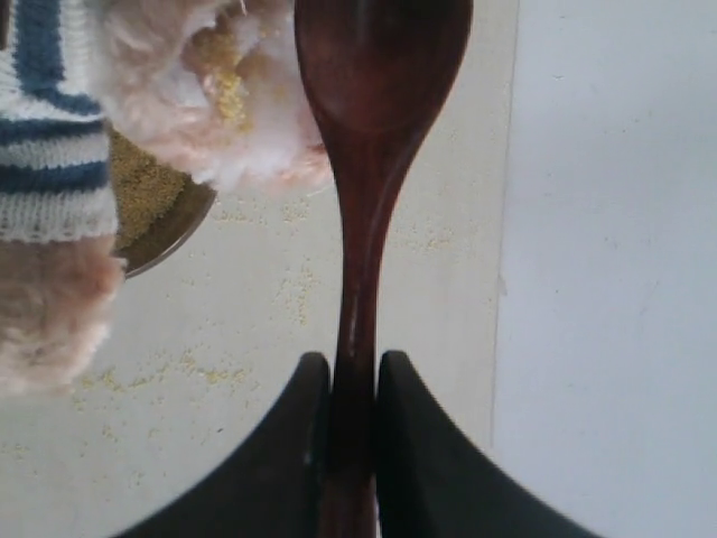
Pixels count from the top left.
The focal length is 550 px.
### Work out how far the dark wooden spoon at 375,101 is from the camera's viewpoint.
10.7 centimetres

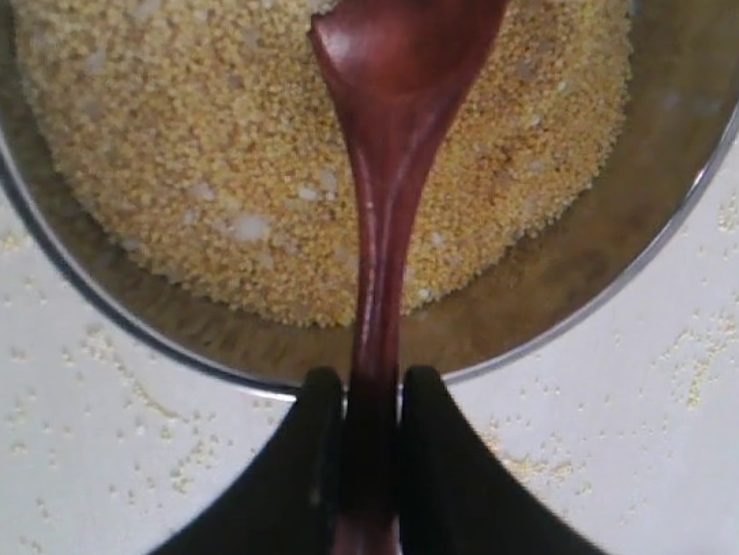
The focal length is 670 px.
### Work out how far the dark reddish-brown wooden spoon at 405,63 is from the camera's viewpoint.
10.7 centimetres

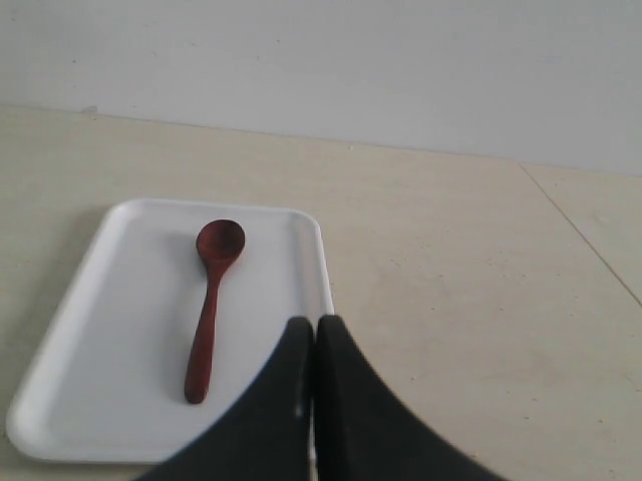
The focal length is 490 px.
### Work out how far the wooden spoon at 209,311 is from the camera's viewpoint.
37.1 centimetres

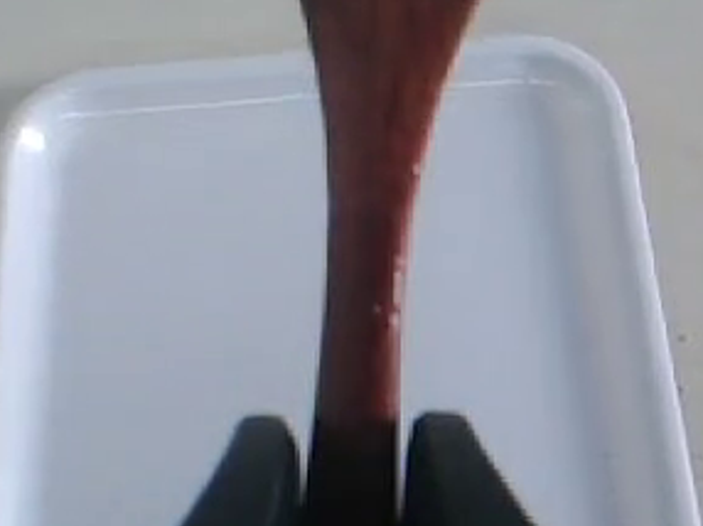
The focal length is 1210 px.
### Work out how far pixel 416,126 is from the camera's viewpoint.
10.7 centimetres

